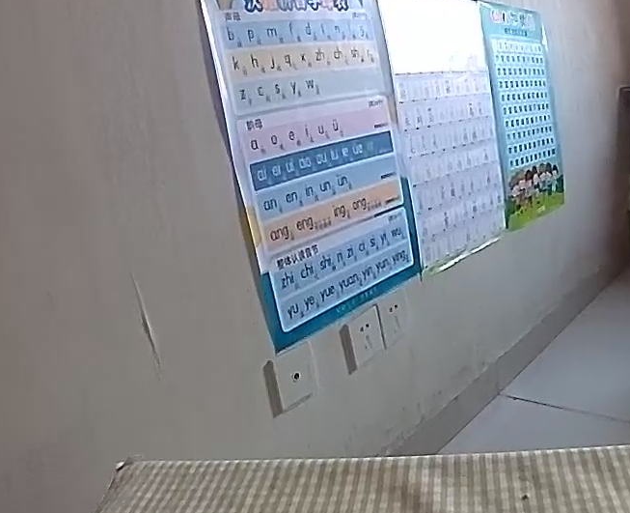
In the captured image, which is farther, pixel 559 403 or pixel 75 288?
pixel 559 403

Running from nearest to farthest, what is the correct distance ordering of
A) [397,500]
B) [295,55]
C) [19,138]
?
1. [397,500]
2. [19,138]
3. [295,55]

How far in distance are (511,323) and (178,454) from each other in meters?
0.990

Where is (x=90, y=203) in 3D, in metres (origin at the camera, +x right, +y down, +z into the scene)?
(-0.270, -0.074, 0.685)

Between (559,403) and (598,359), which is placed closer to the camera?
(559,403)

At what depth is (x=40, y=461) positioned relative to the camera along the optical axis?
0.629 m

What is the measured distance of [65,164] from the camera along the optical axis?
66.1 cm

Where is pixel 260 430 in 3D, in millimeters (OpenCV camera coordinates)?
(-86, 264, 881)

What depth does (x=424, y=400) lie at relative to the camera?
1.197 meters

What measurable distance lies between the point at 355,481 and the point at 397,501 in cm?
4.8

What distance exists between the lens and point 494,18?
4.496 ft

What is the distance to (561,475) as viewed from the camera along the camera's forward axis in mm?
402

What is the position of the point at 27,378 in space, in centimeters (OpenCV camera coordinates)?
(-33.7, 12.5, 62.6)

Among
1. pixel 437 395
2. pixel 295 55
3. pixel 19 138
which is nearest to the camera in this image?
pixel 19 138

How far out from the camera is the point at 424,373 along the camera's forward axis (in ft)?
3.915

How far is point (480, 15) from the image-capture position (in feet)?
4.329

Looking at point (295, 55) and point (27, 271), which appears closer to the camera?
point (27, 271)

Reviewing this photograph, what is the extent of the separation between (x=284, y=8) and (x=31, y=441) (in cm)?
72.1

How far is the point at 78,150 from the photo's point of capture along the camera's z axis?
0.673 metres

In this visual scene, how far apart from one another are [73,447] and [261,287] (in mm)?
360

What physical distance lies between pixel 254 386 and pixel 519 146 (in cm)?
98.8

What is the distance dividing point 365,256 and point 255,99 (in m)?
0.347

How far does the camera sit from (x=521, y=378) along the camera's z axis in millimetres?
1477
